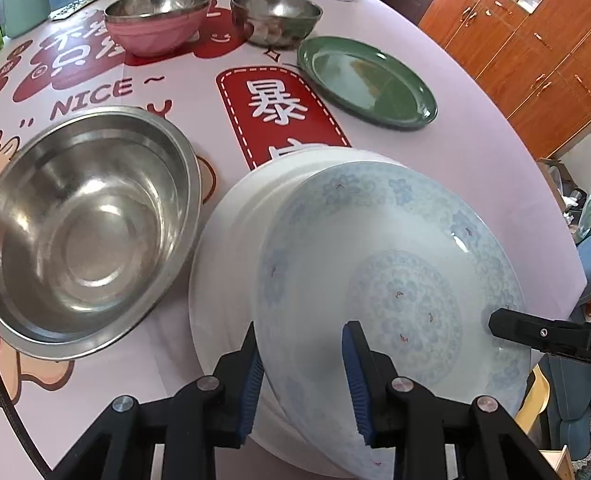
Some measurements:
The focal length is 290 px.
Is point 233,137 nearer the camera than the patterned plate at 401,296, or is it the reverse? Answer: the patterned plate at 401,296
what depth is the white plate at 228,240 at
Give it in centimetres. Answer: 16.2 cm
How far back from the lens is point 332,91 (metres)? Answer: 0.254 m
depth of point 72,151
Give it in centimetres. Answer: 14.3 cm
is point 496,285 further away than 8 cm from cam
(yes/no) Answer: yes
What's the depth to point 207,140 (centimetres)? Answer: 21.2 cm
